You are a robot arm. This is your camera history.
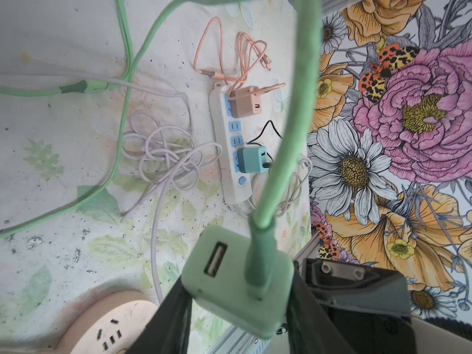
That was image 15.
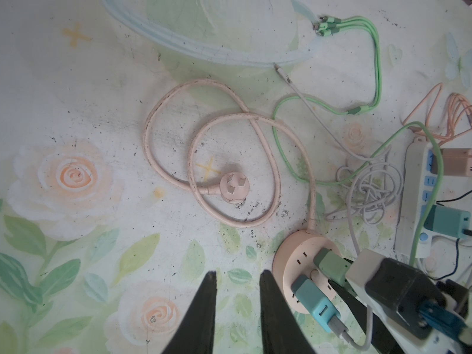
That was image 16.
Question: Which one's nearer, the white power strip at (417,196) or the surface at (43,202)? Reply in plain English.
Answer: Between the white power strip at (417,196) and the surface at (43,202), the lens is nearest to the surface at (43,202).

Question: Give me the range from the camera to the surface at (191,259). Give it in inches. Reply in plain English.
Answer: Seen from the camera, the surface at (191,259) lies at a depth of 9.9 inches.

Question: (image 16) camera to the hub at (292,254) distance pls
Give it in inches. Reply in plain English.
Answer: Looking through the camera, the hub at (292,254) is about 10.4 inches away.

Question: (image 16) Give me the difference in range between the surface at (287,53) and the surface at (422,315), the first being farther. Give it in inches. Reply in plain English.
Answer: Subtracting the depth of the surface at (422,315) from that of the surface at (287,53) gives 5.3 inches.

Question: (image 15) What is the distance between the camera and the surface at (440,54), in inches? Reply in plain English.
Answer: From the lens, the surface at (440,54) is about 19.6 inches away.

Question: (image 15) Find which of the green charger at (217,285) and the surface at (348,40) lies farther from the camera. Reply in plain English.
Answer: Between the green charger at (217,285) and the surface at (348,40), the greater distance from the camera belongs to the surface at (348,40).

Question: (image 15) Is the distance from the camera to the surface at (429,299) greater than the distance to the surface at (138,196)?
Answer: Yep.

